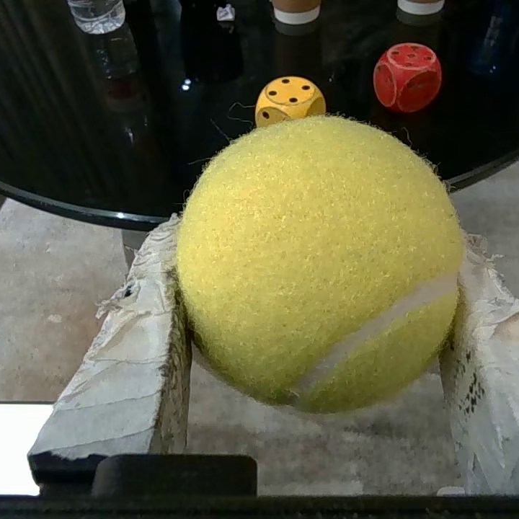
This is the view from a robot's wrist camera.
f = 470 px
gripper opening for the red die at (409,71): 6 cm
